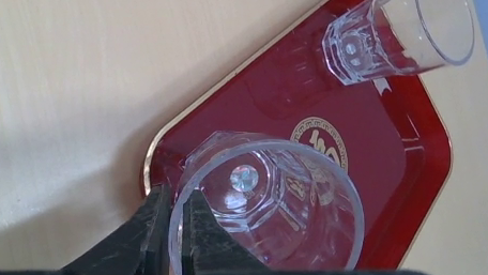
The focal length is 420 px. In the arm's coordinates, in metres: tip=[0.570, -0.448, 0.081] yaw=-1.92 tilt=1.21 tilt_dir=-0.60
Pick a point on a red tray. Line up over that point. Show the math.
Red tray: pixel (380, 128)
Spot straight below the gripper: (122, 209)
Gap right in the image ≈ 0.196 m
Gap up in the image ≈ 0.068 m
Image right, in the arm's axes = (cos(yaw), sin(yaw)) = (cos(-1.92), sin(-1.92)) = (-0.342, -0.940)
Image up, in the arm's axes = (-sin(yaw), cos(yaw)) = (0.940, -0.342)
Move = gap right · image right + gap up · image up = 0.196 · (-0.342, -0.940) + 0.068 · (0.940, -0.342) = (-0.003, -0.207) m
New position = tip + move = (0.570, -0.448) + (-0.003, -0.207) = (0.567, -0.655) m
Length of the move = √((-0.003)² + (-0.207)²) = 0.207 m
Already lined up (within 0.02 m)? 0.207 ≥ 0.02, so no
